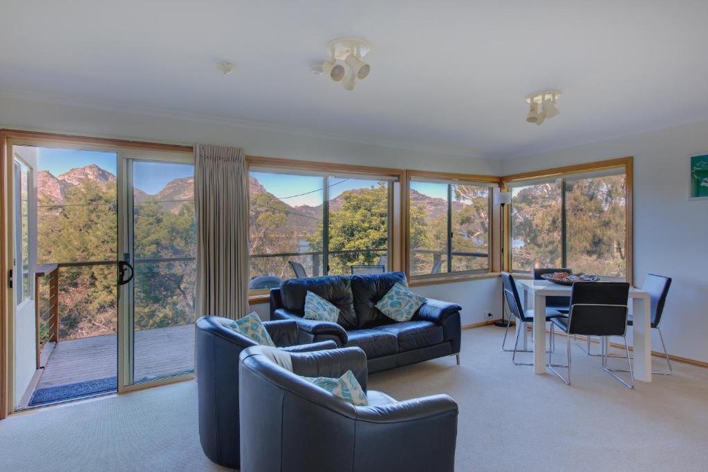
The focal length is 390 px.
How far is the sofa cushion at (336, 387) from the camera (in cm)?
157.4
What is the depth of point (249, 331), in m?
2.445
